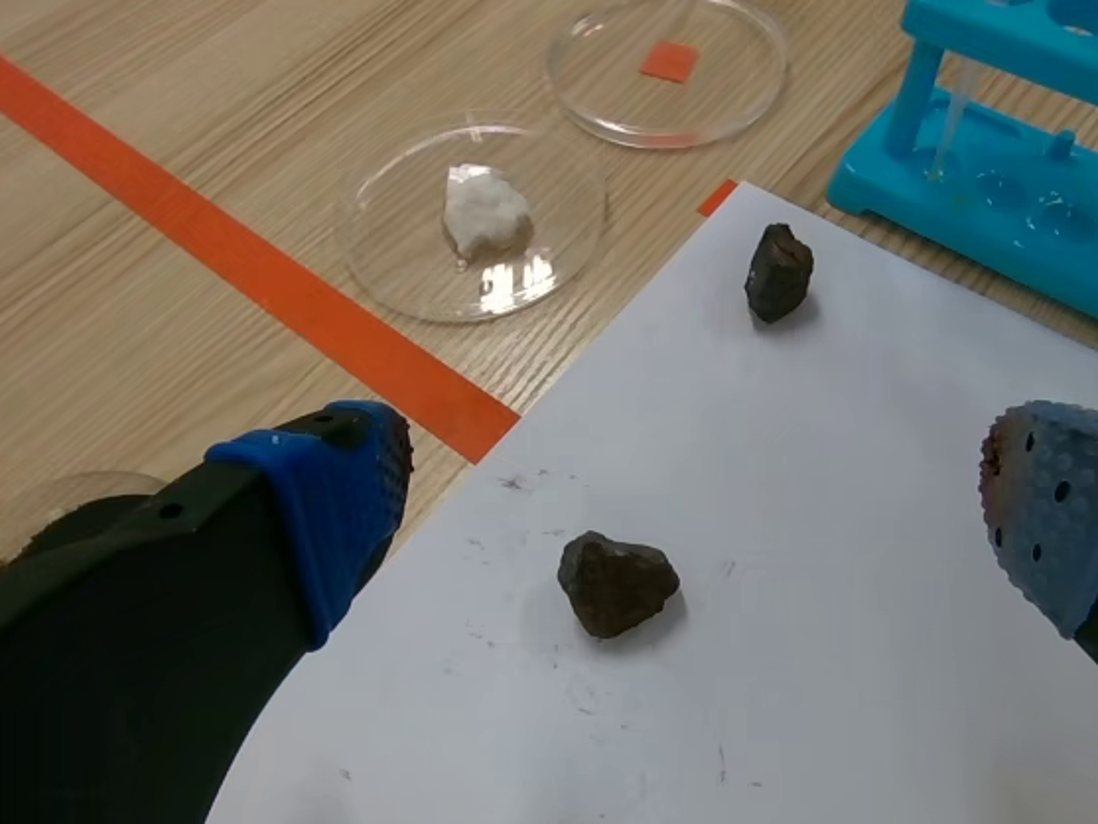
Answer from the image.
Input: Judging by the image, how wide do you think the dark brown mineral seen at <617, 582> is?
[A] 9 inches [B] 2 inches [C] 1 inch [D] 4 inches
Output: C
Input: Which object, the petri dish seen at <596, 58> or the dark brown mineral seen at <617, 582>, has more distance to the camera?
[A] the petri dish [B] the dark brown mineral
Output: A
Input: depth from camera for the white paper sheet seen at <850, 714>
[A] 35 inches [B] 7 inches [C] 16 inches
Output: B
